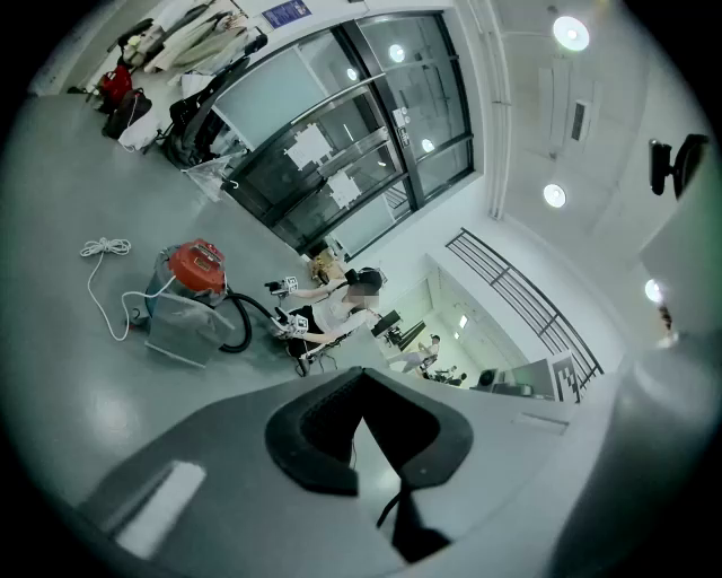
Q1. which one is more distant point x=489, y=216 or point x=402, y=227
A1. point x=489, y=216

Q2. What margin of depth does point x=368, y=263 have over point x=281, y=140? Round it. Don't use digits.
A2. two hundred four centimetres

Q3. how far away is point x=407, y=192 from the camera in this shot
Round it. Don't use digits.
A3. three hundred thirty-one centimetres

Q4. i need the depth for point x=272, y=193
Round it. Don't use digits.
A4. two hundred sixteen centimetres

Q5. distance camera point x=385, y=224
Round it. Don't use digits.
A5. three hundred sixty-three centimetres

